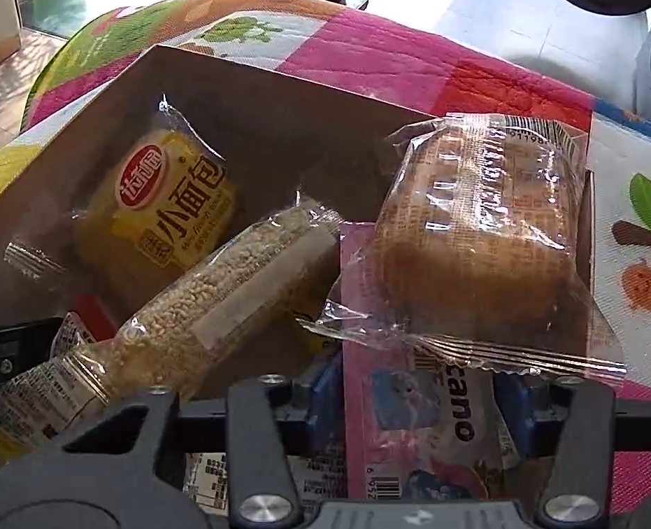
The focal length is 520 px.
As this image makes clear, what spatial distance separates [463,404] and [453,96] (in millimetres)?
230

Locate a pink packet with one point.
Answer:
(412,410)

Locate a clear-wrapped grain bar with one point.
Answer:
(230, 290)

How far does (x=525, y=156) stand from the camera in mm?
148

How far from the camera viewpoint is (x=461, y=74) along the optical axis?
32.0 cm

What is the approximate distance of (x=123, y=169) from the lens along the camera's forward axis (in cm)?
18.2

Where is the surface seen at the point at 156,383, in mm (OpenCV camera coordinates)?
(-53, 36, 153)

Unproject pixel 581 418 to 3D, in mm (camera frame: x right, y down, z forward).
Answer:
(41, 26, 75)

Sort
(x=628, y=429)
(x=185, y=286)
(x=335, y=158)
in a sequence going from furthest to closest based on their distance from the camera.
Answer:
(x=335, y=158)
(x=185, y=286)
(x=628, y=429)

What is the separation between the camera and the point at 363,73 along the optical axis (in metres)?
0.312

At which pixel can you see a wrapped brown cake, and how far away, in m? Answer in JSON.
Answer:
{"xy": [482, 220], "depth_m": 0.134}

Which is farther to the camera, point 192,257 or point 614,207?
point 614,207

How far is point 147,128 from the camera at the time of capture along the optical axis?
0.198 metres

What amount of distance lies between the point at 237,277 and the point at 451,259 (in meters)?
0.073

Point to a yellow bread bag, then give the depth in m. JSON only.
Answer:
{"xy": [167, 207], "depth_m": 0.185}

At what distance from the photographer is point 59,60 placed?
554 millimetres

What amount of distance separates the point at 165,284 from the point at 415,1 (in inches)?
63.96

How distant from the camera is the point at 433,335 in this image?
0.128m

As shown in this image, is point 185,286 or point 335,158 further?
point 335,158

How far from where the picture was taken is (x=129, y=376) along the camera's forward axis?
153 mm
